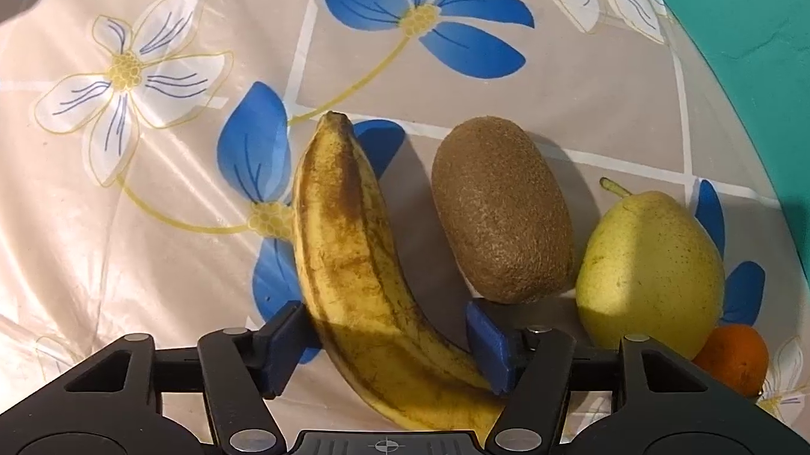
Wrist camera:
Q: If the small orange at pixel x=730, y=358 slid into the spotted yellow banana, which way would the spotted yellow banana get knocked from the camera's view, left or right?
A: left
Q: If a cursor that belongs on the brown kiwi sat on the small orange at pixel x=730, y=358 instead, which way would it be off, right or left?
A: right
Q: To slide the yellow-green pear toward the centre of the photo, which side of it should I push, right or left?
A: right
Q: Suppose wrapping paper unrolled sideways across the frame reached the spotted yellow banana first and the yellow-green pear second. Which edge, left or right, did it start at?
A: left
